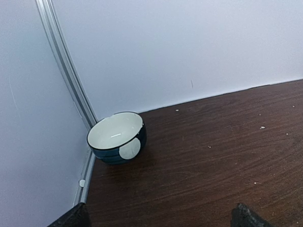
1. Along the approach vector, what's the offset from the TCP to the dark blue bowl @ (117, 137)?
about 24.1 centimetres
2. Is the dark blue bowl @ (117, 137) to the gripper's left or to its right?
left
